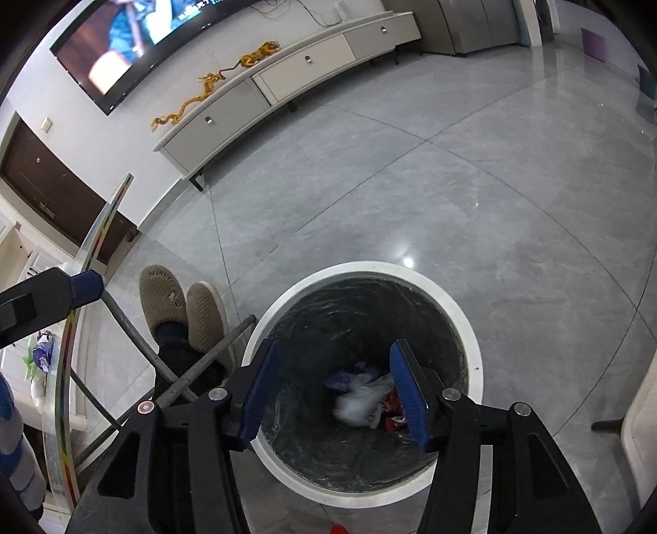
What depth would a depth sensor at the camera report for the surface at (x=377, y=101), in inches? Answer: 37.7
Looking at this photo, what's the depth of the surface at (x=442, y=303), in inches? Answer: 8.0
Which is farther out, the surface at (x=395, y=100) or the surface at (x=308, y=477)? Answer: surface at (x=395, y=100)
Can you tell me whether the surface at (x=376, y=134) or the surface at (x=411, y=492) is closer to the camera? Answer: surface at (x=411, y=492)
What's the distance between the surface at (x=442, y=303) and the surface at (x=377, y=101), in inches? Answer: 44.9
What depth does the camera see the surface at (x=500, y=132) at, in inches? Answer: 23.2
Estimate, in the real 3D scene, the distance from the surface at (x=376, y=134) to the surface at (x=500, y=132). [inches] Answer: 17.7
